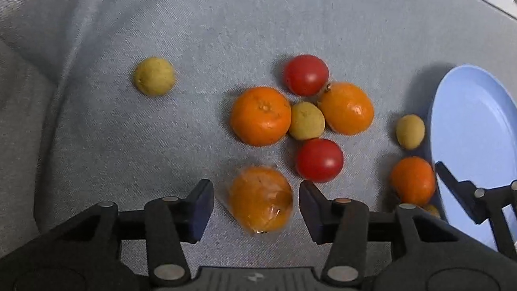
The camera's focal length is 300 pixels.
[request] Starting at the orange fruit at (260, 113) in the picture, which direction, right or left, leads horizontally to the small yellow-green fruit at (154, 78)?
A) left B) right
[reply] A
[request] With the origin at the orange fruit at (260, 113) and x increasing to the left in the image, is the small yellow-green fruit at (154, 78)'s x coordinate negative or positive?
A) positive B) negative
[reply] A
